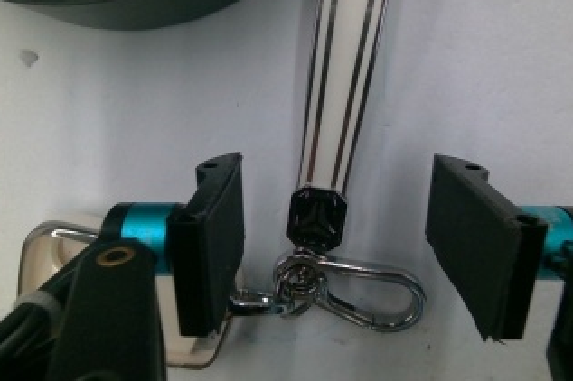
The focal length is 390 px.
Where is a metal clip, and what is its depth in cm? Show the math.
Position in the image: (304, 268)
Endpoints: (275, 278), (423, 305)
Span in the image = √((423 - 275)² + (305 - 278)²) = 150 px
Real span ≈ 4.5 cm
Distance from the camera = focal length · real span / span in the image = 390 · 4.5 / 150 = 11.7 cm
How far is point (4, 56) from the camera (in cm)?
12.7
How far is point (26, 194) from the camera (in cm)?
13.1
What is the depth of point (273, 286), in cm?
11.6
